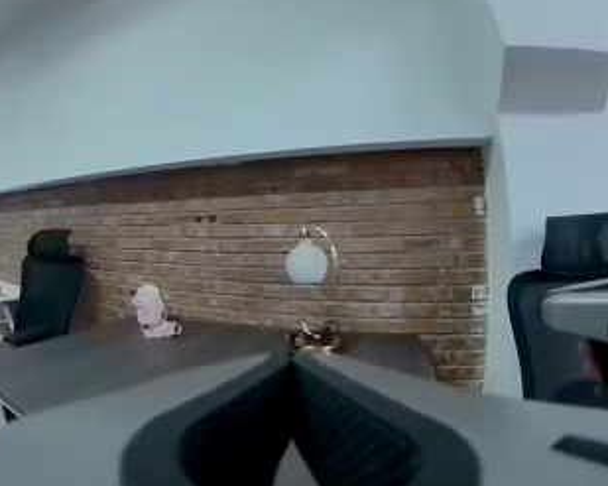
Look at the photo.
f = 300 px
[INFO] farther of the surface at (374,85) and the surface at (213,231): the surface at (213,231)
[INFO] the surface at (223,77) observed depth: 41.3 inches
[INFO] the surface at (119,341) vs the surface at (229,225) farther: the surface at (229,225)
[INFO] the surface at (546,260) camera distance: 25.5 inches
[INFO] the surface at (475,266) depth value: 38.5 inches
